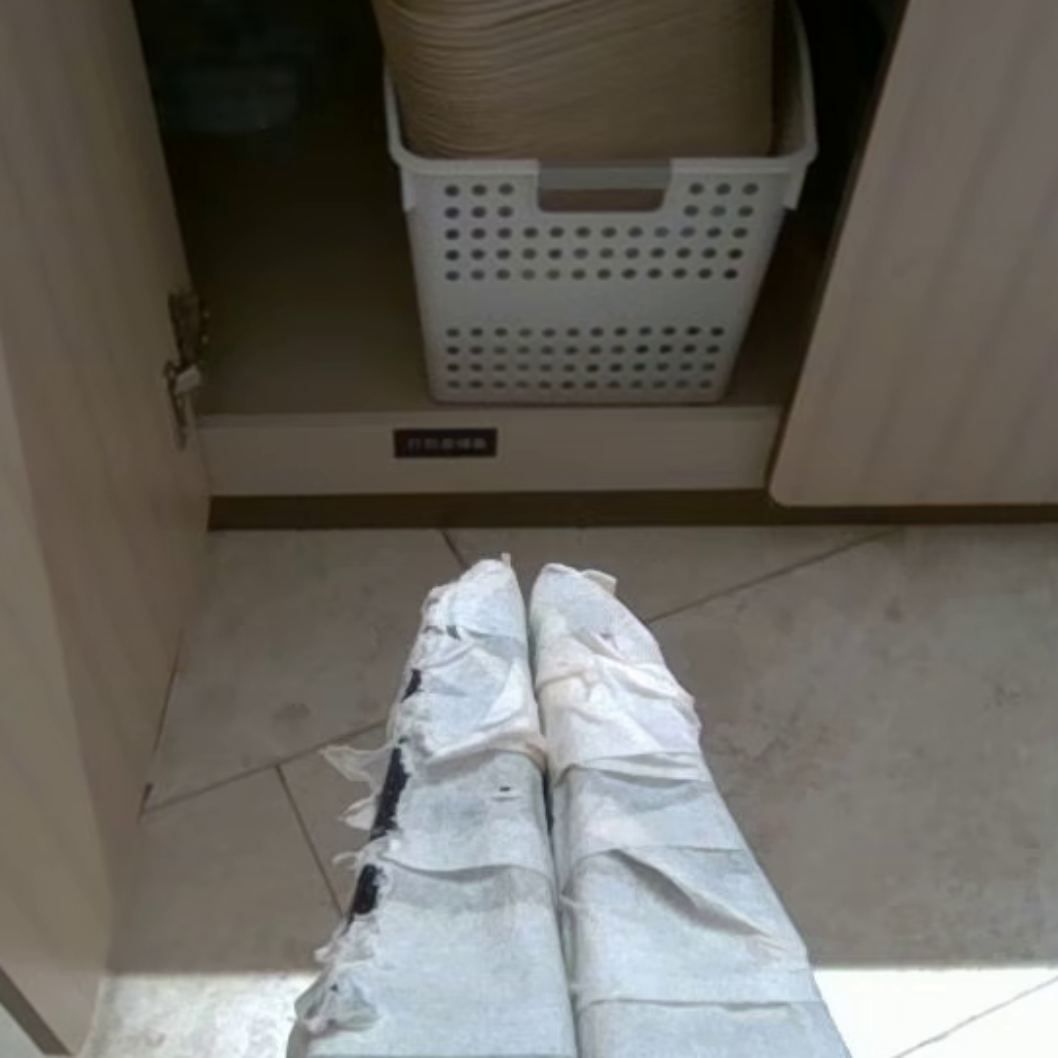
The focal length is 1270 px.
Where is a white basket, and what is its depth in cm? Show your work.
Location: (585, 304)
Endpoints: (414, 256), (796, 195)
Apparent size = √((796 - 414)² + (256 - 195)²) = 387 px
Physical size ≈ 24.4 cm
Depth = focal length × physical size / apparent size = 1270 × 24.4 / 387 = 80.1 cm
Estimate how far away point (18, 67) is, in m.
0.561
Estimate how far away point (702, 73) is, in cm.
76.7
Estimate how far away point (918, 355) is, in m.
0.797
